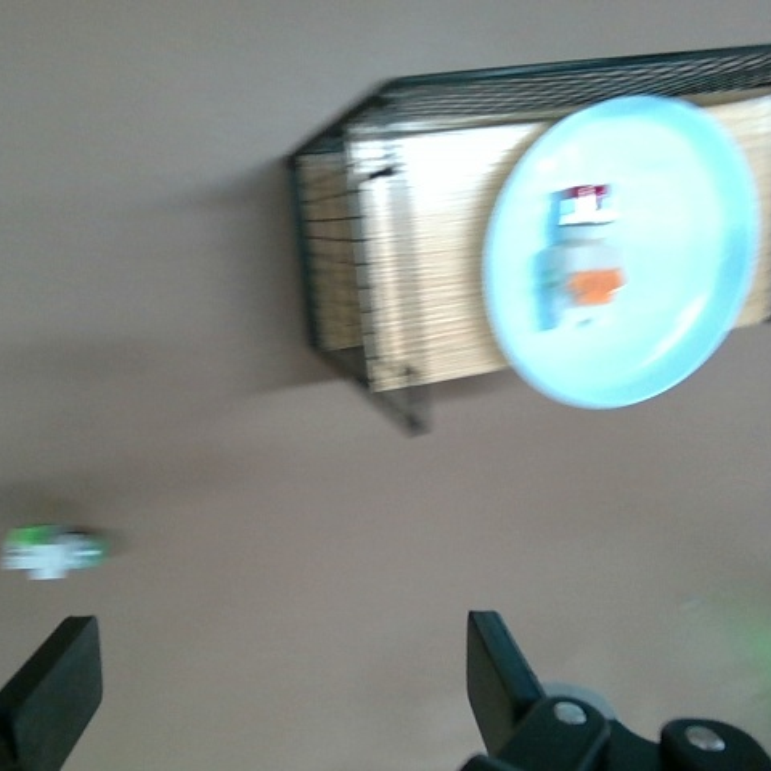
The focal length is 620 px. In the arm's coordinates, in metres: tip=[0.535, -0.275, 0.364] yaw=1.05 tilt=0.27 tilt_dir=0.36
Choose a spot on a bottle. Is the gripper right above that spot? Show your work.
Bottle: pixel (583, 259)
Spot straight below the gripper: (218, 356)
Error right in the image ≈ 0.202 m
Error up in the image ≈ 0.082 m
Image right, in the arm's axes = (cos(yaw), sin(yaw)) = (cos(1.05), sin(1.05)) = (0.498, 0.867)
Image up, in the arm's axes = (-sin(yaw), cos(yaw)) = (-0.867, 0.498)
Move = error right × image right + error up × image up = 0.202 × (0.498, 0.867) + 0.082 × (-0.867, 0.498) = (0.030, 0.216) m
Target = tip + move = (0.535, -0.275) + (0.030, 0.216) = (0.565, -0.059) m
Distance to move = √(0.030² + 0.216²) = 0.218 m
Lined up (within 0.02 m)? 0.218 ≥ 0.02, so no
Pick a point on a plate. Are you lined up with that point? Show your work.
Plate: pixel (675, 314)
Spot straight below the gripper: (218, 356)
Error right in the image ≈ 0.290 m
Error up in the image ≈ 0.044 m
Image right, in the arm's axes = (cos(yaw), sin(yaw)) = (cos(1.05), sin(1.05)) = (0.498, 0.867)
Image up, in the arm's axes = (-sin(yaw), cos(yaw)) = (-0.867, 0.498)
Move = error right × image right + error up × image up = 0.290 × (0.498, 0.867) + 0.044 × (-0.867, 0.498) = (0.106, 0.273) m
Target = tip + move = (0.535, -0.275) + (0.106, 0.273) = (0.641, -0.002) m
Distance to move = √(0.106² + 0.273²) = 0.293 m
Lined up (within 0.02 m)? 0.293 ≥ 0.02, so no
